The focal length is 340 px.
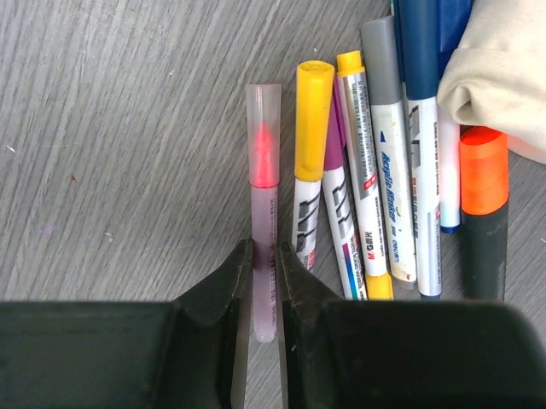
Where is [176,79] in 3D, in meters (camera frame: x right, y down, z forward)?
(-0.034, -0.048, 0.124)

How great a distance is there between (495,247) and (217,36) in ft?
0.49

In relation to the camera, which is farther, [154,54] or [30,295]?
[30,295]

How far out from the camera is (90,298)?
152 millimetres

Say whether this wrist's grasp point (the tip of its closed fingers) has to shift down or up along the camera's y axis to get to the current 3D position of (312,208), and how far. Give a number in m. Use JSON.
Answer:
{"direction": "up", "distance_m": 0.018}

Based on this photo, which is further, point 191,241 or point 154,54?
point 191,241

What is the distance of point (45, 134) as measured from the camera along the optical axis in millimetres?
123

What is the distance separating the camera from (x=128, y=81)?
0.398 feet

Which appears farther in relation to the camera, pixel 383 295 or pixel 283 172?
pixel 383 295

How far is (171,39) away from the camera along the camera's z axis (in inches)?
4.66

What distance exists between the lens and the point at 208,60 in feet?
0.40

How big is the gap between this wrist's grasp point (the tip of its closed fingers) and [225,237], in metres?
0.02

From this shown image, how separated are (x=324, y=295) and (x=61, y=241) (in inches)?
4.52

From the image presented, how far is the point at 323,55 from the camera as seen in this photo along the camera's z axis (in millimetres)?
129

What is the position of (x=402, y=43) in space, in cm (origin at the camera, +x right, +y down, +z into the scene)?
(4.8, -5.9, 11.9)

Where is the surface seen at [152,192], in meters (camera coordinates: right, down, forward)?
(-0.048, -0.006, 0.138)

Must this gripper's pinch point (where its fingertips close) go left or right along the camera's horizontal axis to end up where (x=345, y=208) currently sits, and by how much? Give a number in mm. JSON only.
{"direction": "right", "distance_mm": 35}

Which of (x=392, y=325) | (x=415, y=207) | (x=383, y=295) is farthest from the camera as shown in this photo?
(x=383, y=295)

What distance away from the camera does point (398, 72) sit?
0.12 metres

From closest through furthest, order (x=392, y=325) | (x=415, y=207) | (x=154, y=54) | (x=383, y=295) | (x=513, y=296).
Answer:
1. (x=392, y=325)
2. (x=154, y=54)
3. (x=415, y=207)
4. (x=383, y=295)
5. (x=513, y=296)

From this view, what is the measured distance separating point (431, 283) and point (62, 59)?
6.91 inches

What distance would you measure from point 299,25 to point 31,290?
15.7 centimetres

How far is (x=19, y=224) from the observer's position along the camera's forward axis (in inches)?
5.28

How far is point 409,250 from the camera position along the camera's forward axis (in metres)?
0.15

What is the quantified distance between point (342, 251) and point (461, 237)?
69mm

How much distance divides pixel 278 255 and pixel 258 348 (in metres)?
0.08

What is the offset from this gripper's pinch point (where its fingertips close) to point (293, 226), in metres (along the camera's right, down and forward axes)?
(0.013, -0.010, -0.004)
